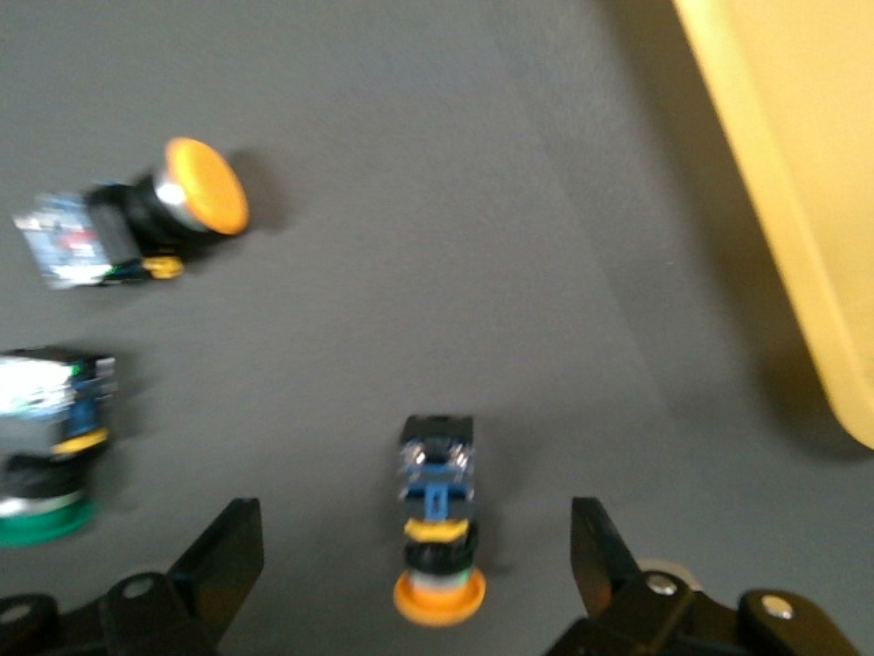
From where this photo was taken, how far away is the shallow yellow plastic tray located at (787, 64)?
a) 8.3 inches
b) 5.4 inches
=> a
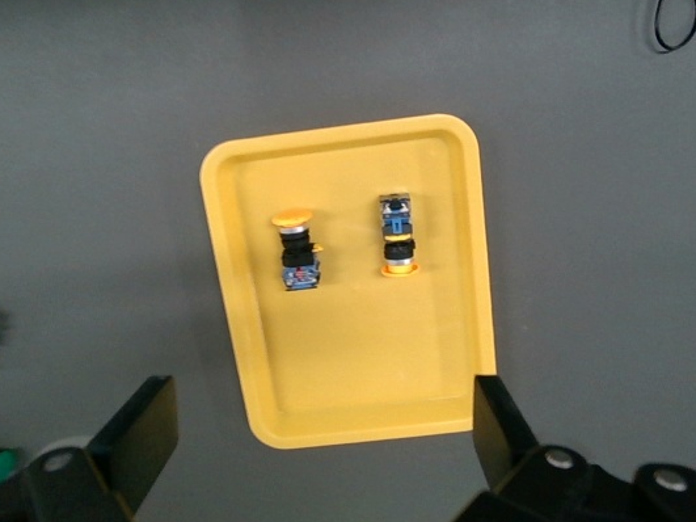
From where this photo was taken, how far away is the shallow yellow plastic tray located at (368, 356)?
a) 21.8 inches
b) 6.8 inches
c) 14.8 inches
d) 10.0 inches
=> a
